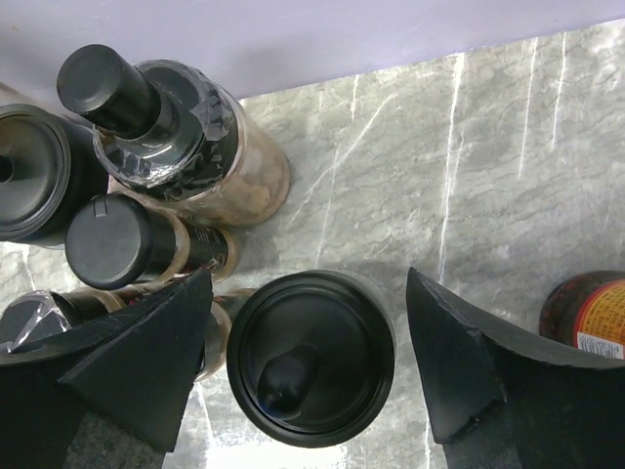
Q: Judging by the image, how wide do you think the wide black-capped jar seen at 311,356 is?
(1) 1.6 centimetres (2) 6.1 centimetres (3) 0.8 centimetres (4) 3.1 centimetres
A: (2) 6.1 centimetres
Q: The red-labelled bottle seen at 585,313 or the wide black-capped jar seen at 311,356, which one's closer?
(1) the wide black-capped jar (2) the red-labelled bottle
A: (1) the wide black-capped jar
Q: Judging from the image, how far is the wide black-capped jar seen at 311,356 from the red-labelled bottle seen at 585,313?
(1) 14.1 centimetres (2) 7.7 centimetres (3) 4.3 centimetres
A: (1) 14.1 centimetres
